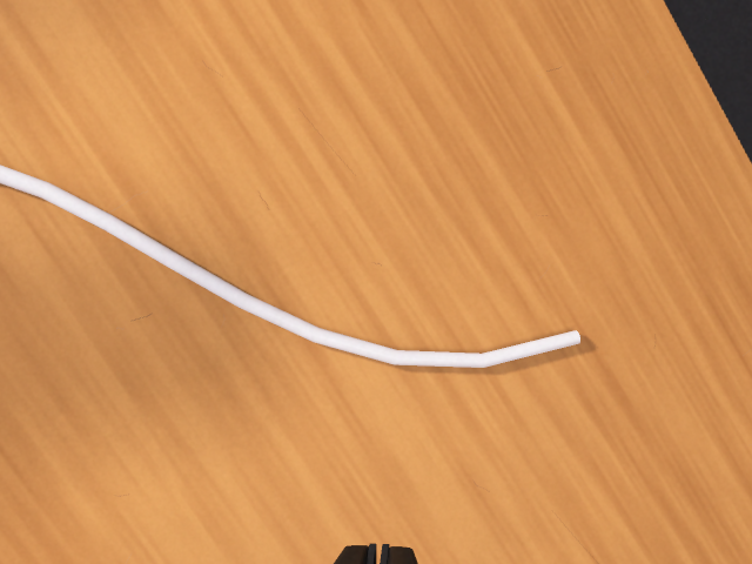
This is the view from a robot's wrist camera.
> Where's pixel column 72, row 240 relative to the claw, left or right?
left
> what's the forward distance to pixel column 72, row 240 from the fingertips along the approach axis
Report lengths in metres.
approx. 0.163 metres
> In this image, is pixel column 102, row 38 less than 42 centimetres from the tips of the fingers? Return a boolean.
true
